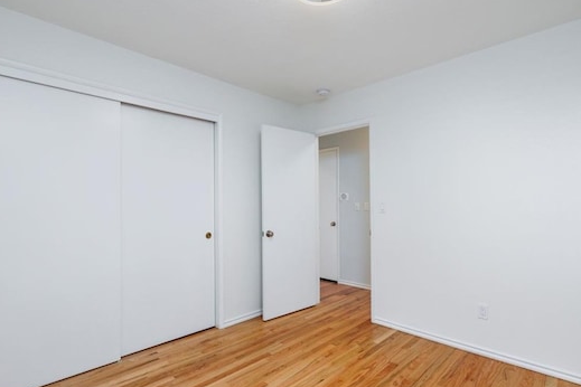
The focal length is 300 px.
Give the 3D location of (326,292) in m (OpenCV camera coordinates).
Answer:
(0.51, 1.40, 4.19)

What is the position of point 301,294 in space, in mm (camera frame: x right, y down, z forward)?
(133, 1185, 3477)

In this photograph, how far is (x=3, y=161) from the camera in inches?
77.0

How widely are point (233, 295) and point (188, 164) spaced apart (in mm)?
1393

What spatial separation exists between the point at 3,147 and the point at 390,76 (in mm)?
3095

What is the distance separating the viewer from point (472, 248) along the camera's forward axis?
2494 millimetres

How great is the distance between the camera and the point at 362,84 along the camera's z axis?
3.21 m

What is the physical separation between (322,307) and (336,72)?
8.48ft

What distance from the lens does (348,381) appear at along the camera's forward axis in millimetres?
2033

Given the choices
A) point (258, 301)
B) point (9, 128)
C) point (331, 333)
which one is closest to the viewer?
point (9, 128)

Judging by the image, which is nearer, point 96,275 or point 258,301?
point 96,275

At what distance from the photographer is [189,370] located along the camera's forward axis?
2.20 m

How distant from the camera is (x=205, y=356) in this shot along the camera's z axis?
2422 mm

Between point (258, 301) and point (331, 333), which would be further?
point (258, 301)

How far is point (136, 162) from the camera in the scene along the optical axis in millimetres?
2562

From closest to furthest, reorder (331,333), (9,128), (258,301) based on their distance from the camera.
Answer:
(9,128), (331,333), (258,301)

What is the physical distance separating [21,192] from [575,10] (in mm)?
3777

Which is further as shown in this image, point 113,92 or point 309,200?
point 309,200

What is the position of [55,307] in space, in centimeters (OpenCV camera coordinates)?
(-163, 79, 209)

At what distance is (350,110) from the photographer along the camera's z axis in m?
3.38

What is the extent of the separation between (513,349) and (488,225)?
964mm

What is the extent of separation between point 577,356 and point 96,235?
353cm

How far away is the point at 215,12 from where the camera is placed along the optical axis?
2034 mm
